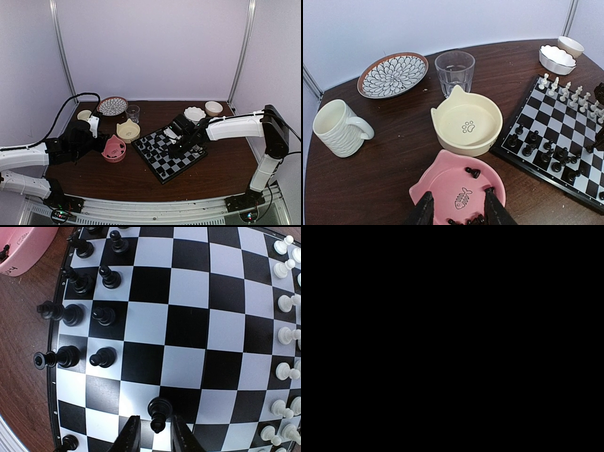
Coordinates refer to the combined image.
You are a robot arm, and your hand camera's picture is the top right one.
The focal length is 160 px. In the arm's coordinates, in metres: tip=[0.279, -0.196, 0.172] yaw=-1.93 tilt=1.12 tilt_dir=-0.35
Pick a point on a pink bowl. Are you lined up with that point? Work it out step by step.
Pink bowl: pixel (430, 183)
Where the gripper would land, going straight down: (461, 215)
Gap right in the picture ≈ -0.050 m
Gap up in the picture ≈ 0.052 m
Picture right, in the arm's axes = (cos(yaw), sin(yaw)) = (cos(-1.93), sin(-1.93)) = (-0.352, -0.936)
Picture up, in the arm's axes = (-sin(yaw), cos(yaw)) = (0.936, -0.352)
Move = gap right × picture right + gap up × picture up = -0.050 × (-0.352, -0.936) + 0.052 × (0.936, -0.352) = (0.066, 0.028) m
Goal = tip + move = (0.279, -0.196) + (0.066, 0.028) = (0.345, -0.168) m
Distance to move = √(0.066² + 0.028²) = 0.072 m
Lined up (within 0.02 m)? 0.072 ≥ 0.02, so no
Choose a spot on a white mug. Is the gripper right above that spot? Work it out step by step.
White mug: pixel (338, 127)
Where the gripper would land, going straight down: (461, 215)
Gap right in the picture ≈ -0.222 m
Gap up in the picture ≈ 0.113 m
Picture right, in the arm's axes = (cos(yaw), sin(yaw)) = (cos(-1.93), sin(-1.93)) = (-0.352, -0.936)
Picture up, in the arm's axes = (-sin(yaw), cos(yaw)) = (0.936, -0.352)
Move = gap right × picture right + gap up × picture up = -0.222 × (-0.352, -0.936) + 0.113 × (0.936, -0.352) = (0.184, 0.168) m
Goal = tip + move = (0.279, -0.196) + (0.184, 0.168) = (0.463, -0.028) m
Distance to move = √(0.184² + 0.168²) = 0.249 m
Lined up (within 0.02 m)? 0.249 ≥ 0.02, so no
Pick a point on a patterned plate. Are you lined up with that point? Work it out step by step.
Patterned plate: pixel (392, 74)
Where the gripper would land, going straight down: (461, 215)
Gap right in the picture ≈ -0.203 m
Gap up in the picture ≈ 0.354 m
Picture right, in the arm's axes = (cos(yaw), sin(yaw)) = (cos(-1.93), sin(-1.93)) = (-0.352, -0.936)
Picture up, in the arm's axes = (-sin(yaw), cos(yaw)) = (0.936, -0.352)
Move = gap right × picture right + gap up × picture up = -0.203 × (-0.352, -0.936) + 0.354 × (0.936, -0.352) = (0.403, 0.065) m
Goal = tip + move = (0.279, -0.196) + (0.403, 0.065) = (0.682, -0.131) m
Distance to move = √(0.403² + 0.065²) = 0.408 m
Lined up (within 0.02 m)? 0.408 ≥ 0.02, so no
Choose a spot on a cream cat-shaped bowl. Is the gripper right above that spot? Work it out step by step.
Cream cat-shaped bowl: pixel (466, 123)
Where the gripper would land, going straight down: (461, 215)
Gap right in the picture ≈ 0.010 m
Gap up in the picture ≈ 0.175 m
Picture right, in the arm's axes = (cos(yaw), sin(yaw)) = (cos(-1.93), sin(-1.93)) = (-0.352, -0.936)
Picture up, in the arm's axes = (-sin(yaw), cos(yaw)) = (0.936, -0.352)
Move = gap right × picture right + gap up × picture up = 0.010 × (-0.352, -0.936) + 0.175 × (0.936, -0.352) = (0.160, -0.071) m
Goal = tip + move = (0.279, -0.196) + (0.160, -0.071) = (0.439, -0.267) m
Distance to move = √(0.160² + (-0.071)²) = 0.175 m
Lined up (within 0.02 m)? 0.175 ≥ 0.02, so no
